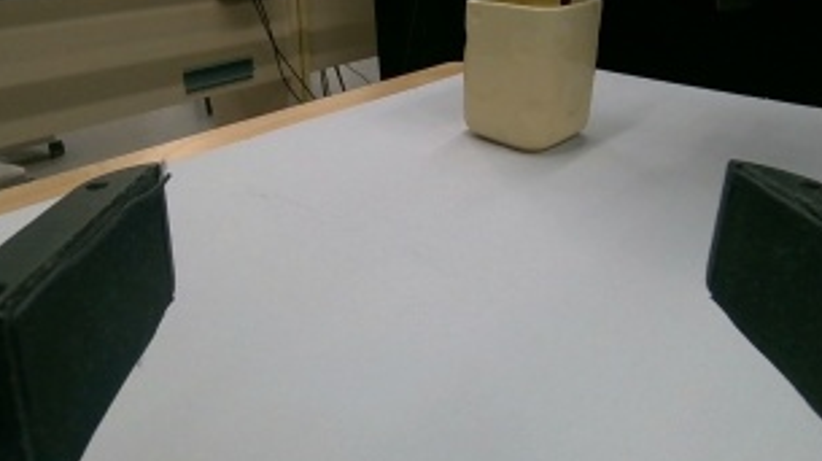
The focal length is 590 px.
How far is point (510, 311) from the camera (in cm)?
27.1
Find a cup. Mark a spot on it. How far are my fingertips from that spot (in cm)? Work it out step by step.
Where the fingertips would meet: pixel (428, 185), depth: about 11.2 cm
Cup: pixel (532, 36), depth: about 40.6 cm
Ahead = object depth - fingertip depth = 40.6 - 11.2 = 29.4 cm
Right of the fingertips: about 10.0 cm
Down from the fingertips: about -8.6 cm
Distance = sqrt(ahead^2 + right^2 + down^2) = sqrt(29.4^2 + 10.0^2 + (-8.6)^2) = 32.2 cm
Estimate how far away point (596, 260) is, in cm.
30.8
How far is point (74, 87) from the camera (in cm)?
136.6
